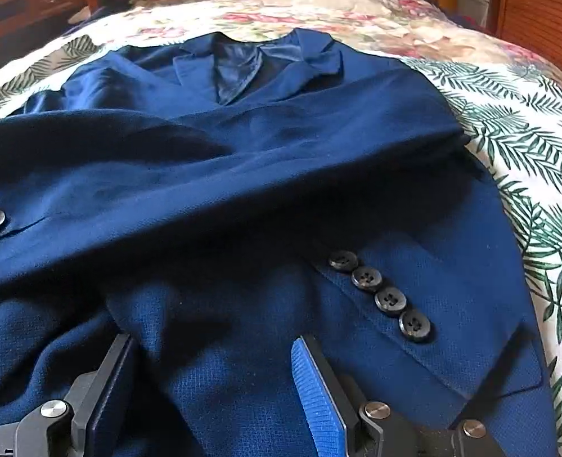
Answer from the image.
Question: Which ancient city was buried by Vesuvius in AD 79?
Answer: Pompeii

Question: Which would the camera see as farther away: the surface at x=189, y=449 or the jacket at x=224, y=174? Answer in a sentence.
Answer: Of the surface at x=189, y=449 and the jacket at x=224, y=174, the more remote from the camera is the jacket at x=224, y=174.

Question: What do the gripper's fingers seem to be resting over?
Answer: They seem to be over something made of woven fabric.

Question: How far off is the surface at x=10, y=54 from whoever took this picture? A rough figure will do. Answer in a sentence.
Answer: The surface at x=10, y=54 has a depth from the camera of 101 cm.

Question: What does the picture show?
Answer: A dark blue jacket is laid out on a bed with patterned bedding, with gripper fingers visible at the bottom edge.

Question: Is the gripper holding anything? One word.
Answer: No

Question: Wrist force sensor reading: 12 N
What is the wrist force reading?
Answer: The wrist force sensor reads 12 N.

